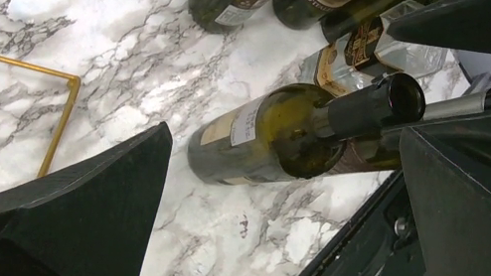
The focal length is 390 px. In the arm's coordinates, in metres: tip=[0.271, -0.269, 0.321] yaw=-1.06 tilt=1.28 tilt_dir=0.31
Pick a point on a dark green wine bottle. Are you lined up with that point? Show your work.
Dark green wine bottle: at (289, 135)
Going straight down, the gripper lands at: (131, 191)
Offset right in the picture ≈ 0.064 m
Offset up in the picture ≈ 0.027 m
Picture right, in the arm's axes = (cos(yaw), sin(yaw)) = (cos(-1.06), sin(-1.06)) = (0.489, -0.872)
Picture up, in the arm's axes = (-sin(yaw), cos(yaw)) = (0.872, 0.489)
Move = offset right × picture right + offset up × picture up = 0.064 × (0.489, -0.872) + 0.027 × (0.872, 0.489) = (0.055, -0.043) m
Target = tip + move = (0.271, -0.269) + (0.055, -0.043) = (0.326, -0.312) m
Distance to move = √(0.055² + (-0.043)²) = 0.070 m
Lined up (within 0.02 m)? 0.070 ≥ 0.02, so no
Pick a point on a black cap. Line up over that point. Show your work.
Black cap: at (393, 101)
Going straight down, the gripper lands at: (131, 191)
Offset right in the picture ≈ 0.073 m
Offset up in the picture ≈ 0.029 m
Picture right, in the arm's axes = (cos(yaw), sin(yaw)) = (cos(-1.06), sin(-1.06)) = (0.489, -0.872)
Picture up, in the arm's axes = (-sin(yaw), cos(yaw)) = (0.872, 0.489)
Move = offset right × picture right + offset up × picture up = 0.073 × (0.489, -0.872) + 0.029 × (0.872, 0.489) = (0.061, -0.049) m
Target = tip + move = (0.271, -0.269) + (0.061, -0.049) = (0.332, -0.318) m
Distance to move = √(0.061² + (-0.049)²) = 0.078 m
Lined up to begin with (within 0.02 m)? 0.078 ≥ 0.02, so no
